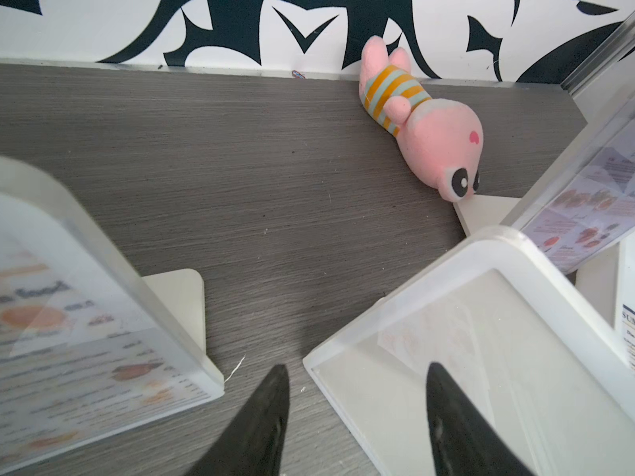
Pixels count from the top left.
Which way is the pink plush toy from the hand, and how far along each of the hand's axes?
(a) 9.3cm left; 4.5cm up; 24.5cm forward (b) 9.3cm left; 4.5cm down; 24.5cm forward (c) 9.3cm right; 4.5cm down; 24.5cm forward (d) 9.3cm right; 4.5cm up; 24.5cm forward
d
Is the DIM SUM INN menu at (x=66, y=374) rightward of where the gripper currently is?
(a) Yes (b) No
b
